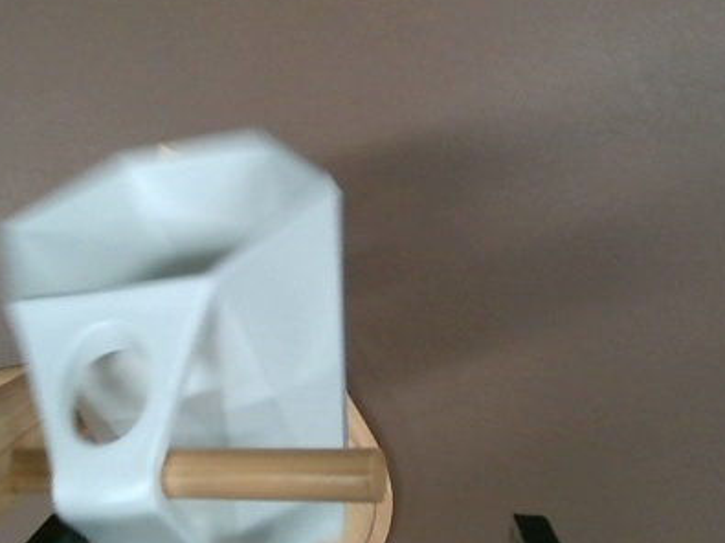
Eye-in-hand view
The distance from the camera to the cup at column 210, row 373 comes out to 147 mm.
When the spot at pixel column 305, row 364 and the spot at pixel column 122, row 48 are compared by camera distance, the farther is the spot at pixel column 122, row 48.
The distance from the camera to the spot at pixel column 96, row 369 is 146 mm.
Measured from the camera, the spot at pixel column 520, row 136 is 405 mm away.
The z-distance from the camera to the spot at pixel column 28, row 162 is 378 mm.
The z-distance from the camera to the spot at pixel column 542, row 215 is 410 mm.
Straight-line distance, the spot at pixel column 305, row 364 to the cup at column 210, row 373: 26 mm.
